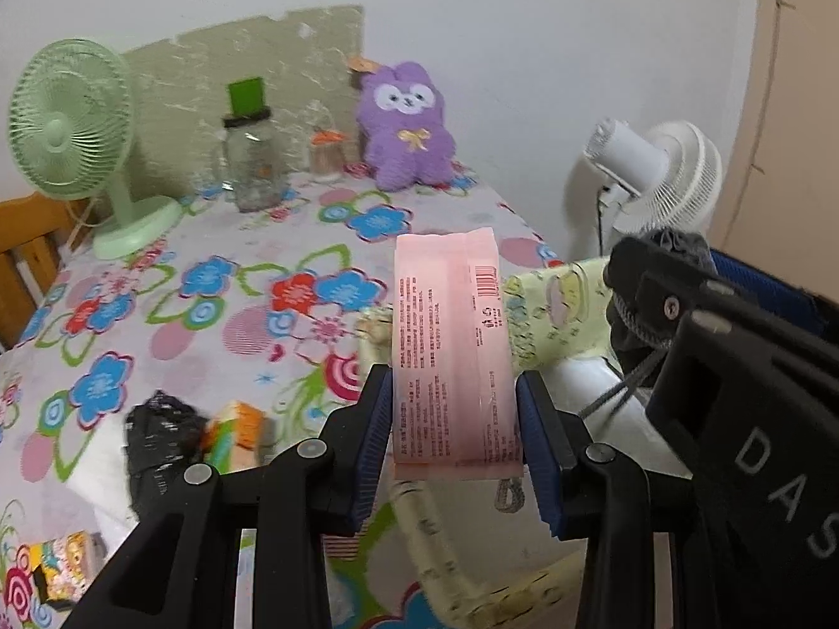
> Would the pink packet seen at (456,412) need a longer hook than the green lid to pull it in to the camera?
no
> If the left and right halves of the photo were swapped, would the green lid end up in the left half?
no
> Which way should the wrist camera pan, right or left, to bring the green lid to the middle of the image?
left
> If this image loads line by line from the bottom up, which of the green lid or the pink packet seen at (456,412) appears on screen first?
the pink packet
